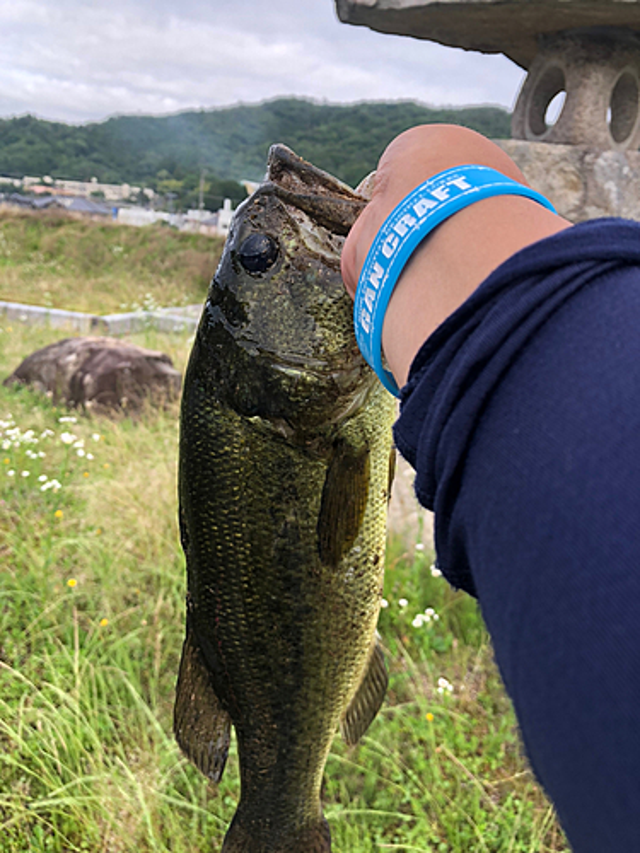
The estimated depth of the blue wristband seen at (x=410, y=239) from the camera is 24.8 cm.
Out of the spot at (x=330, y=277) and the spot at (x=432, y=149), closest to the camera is the spot at (x=432, y=149).
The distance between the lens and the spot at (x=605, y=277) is 21.3 cm.
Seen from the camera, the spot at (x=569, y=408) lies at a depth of 20.4 cm.
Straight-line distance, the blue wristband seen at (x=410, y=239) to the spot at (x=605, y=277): 5.5 cm.
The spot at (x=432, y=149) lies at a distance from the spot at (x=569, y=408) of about 9.9 cm.
